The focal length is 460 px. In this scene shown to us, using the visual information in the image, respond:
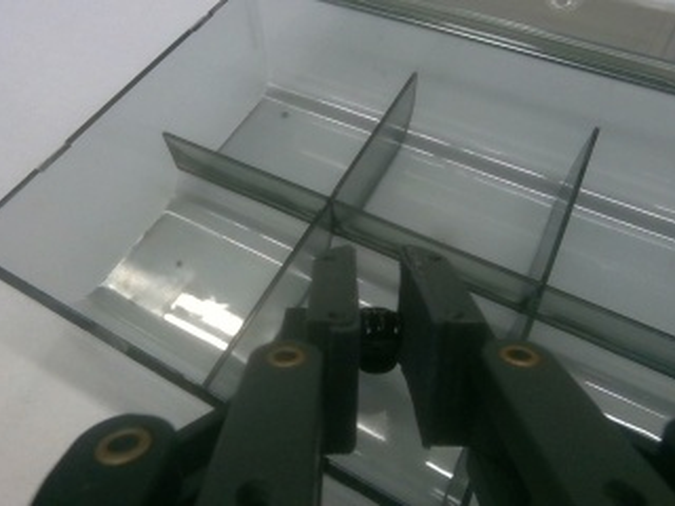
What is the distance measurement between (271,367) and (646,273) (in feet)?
0.41

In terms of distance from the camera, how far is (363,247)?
0.454 ft

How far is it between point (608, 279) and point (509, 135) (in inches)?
2.29

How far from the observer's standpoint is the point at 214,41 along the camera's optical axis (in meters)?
0.15

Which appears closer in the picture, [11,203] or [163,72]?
[11,203]

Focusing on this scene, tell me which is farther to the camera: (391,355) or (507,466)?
(391,355)

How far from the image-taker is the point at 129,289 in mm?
144

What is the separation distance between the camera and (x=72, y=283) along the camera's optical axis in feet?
0.44

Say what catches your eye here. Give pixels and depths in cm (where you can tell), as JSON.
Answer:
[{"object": "clear box", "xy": [49, 190]}, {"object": "small black knob", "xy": [376, 336], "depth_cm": 9.5}]

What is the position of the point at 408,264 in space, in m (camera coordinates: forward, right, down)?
(0.092, 0.014, 0.002)

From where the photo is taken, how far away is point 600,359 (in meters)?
0.12

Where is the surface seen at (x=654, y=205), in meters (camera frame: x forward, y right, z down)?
(0.147, 0.103, -0.015)

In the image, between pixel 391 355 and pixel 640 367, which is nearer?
pixel 391 355

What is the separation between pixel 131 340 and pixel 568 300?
0.12 meters

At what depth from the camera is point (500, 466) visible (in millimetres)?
62

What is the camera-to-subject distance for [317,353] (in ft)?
0.23

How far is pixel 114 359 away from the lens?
0.440 feet

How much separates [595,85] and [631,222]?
0.146 feet
